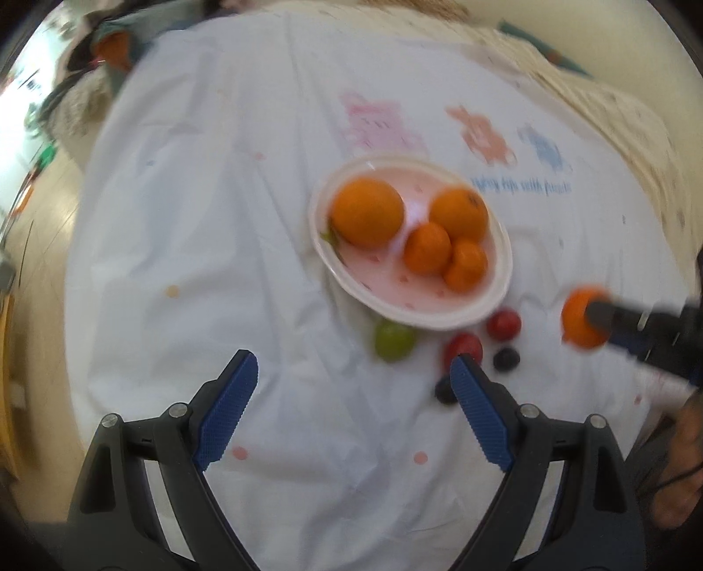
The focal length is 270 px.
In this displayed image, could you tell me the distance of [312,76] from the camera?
1.103 ft

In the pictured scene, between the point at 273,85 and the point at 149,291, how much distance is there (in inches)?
13.19

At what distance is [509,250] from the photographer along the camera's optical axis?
240mm

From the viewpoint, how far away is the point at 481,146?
13.13 inches

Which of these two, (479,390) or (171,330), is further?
(171,330)

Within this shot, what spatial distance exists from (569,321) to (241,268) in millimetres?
231

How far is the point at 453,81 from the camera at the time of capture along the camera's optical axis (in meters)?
0.418

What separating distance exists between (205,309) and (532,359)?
0.288 metres

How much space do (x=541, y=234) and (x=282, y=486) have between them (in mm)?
372

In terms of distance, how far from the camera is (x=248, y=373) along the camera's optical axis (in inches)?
3.94

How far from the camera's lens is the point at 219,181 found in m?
0.223

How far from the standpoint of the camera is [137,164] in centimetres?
21.6

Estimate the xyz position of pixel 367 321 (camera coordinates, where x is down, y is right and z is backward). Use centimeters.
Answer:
(3.0, 1.1, -20.7)

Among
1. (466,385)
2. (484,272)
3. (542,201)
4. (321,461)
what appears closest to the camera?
(466,385)

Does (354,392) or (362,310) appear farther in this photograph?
(362,310)

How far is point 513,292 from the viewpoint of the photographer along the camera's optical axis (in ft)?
0.785

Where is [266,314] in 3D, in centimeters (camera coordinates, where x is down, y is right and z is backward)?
(2.4, -6.3, -19.1)
